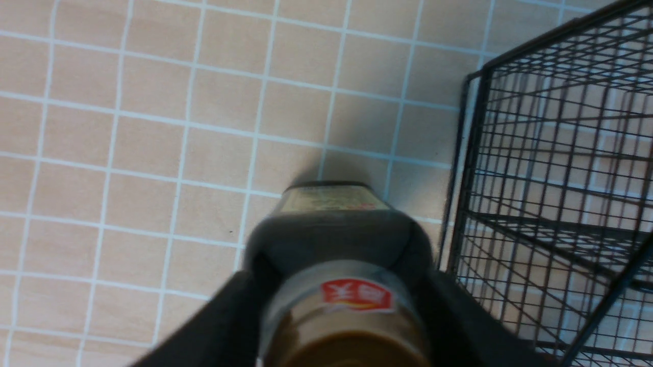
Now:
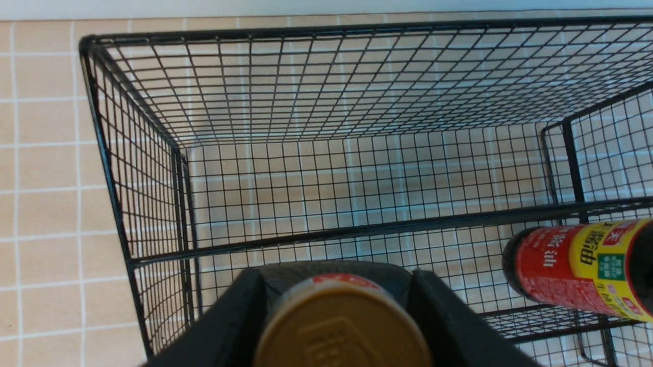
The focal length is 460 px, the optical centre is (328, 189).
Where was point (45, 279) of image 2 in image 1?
[278, 189]
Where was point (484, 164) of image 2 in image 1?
out of view
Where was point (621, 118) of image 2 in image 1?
out of view
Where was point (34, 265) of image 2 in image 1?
[270, 171]
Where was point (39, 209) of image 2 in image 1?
[286, 105]
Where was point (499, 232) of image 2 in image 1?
out of view
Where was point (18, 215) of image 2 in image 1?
[261, 107]
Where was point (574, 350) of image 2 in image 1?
out of view
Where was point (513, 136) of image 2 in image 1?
out of view
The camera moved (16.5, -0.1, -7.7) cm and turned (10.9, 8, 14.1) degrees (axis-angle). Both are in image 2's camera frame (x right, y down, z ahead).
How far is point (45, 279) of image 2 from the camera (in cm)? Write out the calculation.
Match in image 1: (278, 189)
Lens distortion: small
Corrected for the turn = (278, 189) rotated by (-10.9, -8, -14.1) degrees = (223, 299)
Disparity in x = 223 - 45 = 178 px
Pixels from centre = 223 - 328 = -105 px
Depth = (focal length · move right - pixels from centre · move ahead) / disparity = (460 · 16.5 - (-105) · (-7.7)) / 178 = (7590 - 808.5) / 178 = 6781.5 / 178 = 38.1 cm
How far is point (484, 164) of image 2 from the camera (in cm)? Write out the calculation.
Match in image 1: out of view, so can't triangulate
Estimated depth ≈ 45.9 cm
